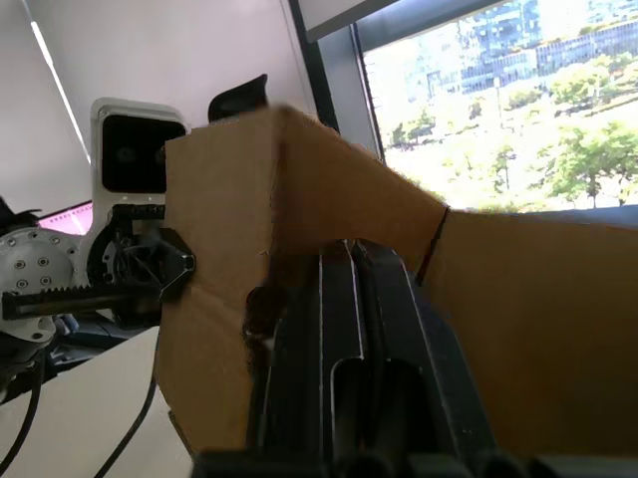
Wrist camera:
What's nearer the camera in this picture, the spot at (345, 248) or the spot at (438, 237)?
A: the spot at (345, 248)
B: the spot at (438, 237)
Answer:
A
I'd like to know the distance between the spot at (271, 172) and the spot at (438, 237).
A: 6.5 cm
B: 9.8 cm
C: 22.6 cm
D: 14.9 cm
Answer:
A
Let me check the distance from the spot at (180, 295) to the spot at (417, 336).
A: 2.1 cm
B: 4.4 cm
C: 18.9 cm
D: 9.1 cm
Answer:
D
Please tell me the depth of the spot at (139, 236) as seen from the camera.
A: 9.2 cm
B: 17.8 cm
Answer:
B
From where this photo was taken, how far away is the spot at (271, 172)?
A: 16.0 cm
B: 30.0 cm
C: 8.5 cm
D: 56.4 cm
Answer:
C
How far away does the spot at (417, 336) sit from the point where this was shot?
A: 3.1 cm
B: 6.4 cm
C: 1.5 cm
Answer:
B
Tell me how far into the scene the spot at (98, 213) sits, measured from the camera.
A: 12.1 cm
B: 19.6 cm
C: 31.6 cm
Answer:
B
